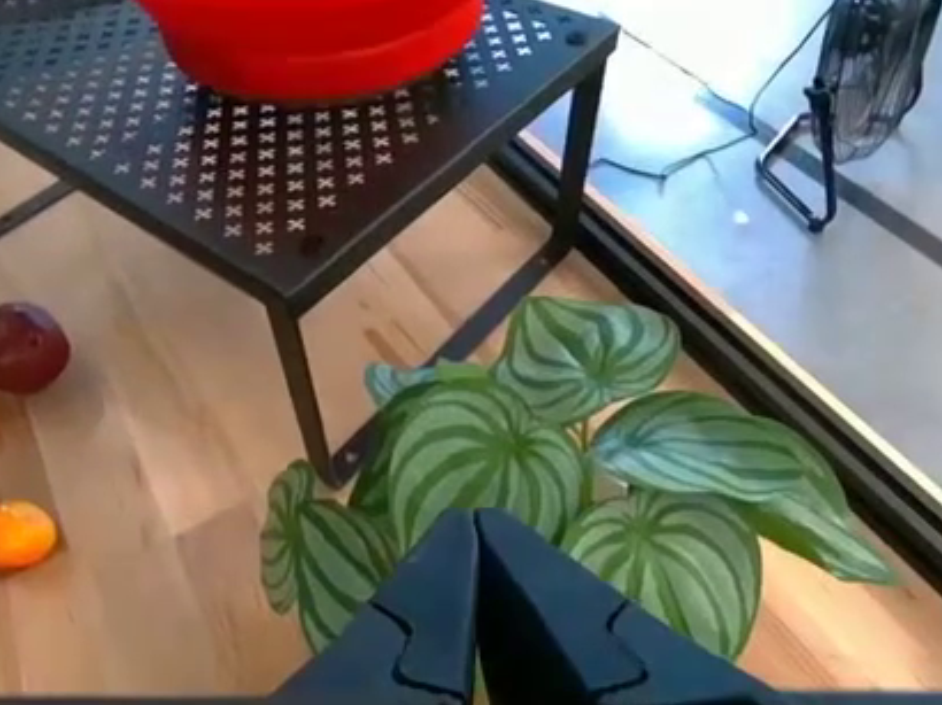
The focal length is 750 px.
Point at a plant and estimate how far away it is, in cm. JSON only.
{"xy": [655, 494], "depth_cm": 19.9}
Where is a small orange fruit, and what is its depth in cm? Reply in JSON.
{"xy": [17, 524], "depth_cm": 32.8}
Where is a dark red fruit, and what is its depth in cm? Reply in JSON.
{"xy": [17, 336], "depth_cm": 37.4}
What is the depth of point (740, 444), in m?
0.20
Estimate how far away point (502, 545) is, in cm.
9.0
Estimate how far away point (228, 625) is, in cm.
31.8
